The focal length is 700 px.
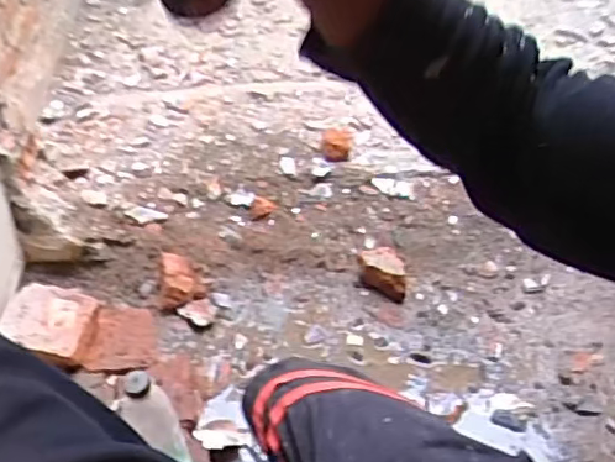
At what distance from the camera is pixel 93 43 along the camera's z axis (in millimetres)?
1713

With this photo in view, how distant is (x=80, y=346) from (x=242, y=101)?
731 mm

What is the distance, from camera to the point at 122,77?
1.602 m

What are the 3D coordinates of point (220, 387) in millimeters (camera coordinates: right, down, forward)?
(-126, 225, 1012)

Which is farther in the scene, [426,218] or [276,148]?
[276,148]

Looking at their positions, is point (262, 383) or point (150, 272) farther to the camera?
point (150, 272)

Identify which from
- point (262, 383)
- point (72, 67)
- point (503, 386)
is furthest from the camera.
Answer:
point (72, 67)

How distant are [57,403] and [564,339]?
95.3 cm

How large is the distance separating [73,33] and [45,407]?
1.660 m

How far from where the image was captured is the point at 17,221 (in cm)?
107.6

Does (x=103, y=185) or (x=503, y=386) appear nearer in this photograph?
(x=503, y=386)

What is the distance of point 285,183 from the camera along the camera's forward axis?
129.5cm

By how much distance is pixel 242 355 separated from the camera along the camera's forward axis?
1.058 metres

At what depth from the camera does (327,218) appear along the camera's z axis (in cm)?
125.1

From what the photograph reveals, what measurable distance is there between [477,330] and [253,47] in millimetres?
954

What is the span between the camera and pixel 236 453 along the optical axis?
0.928m

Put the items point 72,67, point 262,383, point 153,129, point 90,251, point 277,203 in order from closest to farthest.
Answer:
point 262,383
point 90,251
point 277,203
point 153,129
point 72,67

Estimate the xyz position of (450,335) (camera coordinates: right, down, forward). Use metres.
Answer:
(0.218, 0.159, 1.083)

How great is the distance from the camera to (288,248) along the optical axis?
1.201 metres

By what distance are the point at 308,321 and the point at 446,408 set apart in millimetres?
251

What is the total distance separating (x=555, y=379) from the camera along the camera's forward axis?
102.4 centimetres

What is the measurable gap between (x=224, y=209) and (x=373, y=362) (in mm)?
396

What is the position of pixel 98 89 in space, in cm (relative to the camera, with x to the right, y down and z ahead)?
(-47.0, -31.7, 155.0)
